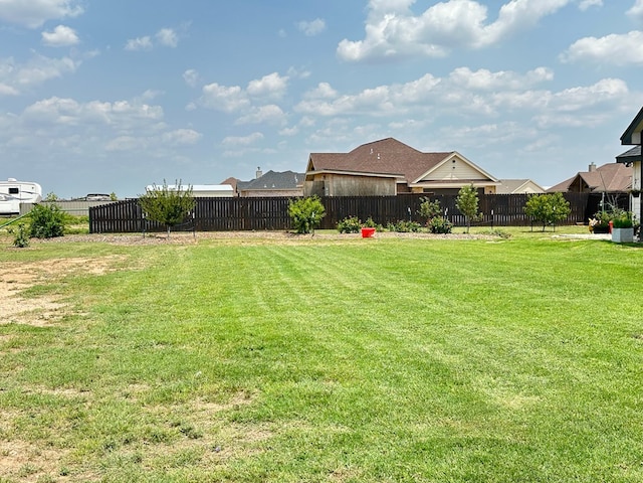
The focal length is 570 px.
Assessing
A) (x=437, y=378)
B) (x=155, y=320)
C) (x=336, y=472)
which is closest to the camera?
(x=336, y=472)

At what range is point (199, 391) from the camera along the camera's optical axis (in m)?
4.33

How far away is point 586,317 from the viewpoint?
6.33 meters

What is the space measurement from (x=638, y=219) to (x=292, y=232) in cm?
1289

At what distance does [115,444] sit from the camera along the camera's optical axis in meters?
3.44

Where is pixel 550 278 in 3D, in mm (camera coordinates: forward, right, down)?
(9297, 3728, 598)

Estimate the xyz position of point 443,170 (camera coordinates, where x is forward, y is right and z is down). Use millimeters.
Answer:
(34156, 7315, -4244)

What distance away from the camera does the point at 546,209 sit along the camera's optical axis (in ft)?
80.2

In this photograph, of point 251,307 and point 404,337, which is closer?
point 404,337

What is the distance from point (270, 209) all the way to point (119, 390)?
23.3m

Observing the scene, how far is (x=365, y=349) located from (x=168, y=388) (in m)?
1.83

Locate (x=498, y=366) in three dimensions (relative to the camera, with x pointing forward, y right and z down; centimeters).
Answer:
(473, 147, 104)

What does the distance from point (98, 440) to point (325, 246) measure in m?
14.5

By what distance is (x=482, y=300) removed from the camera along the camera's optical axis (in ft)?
24.8

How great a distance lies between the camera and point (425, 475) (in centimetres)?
297

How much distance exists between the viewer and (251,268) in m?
12.0

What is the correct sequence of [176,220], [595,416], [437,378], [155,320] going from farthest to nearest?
[176,220]
[155,320]
[437,378]
[595,416]

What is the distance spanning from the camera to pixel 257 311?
23.7ft

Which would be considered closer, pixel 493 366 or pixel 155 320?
pixel 493 366

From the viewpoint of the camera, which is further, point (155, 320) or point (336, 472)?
point (155, 320)

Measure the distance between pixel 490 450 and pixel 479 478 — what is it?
340 millimetres

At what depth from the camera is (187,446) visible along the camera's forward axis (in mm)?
3424

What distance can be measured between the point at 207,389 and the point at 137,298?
4.53 m
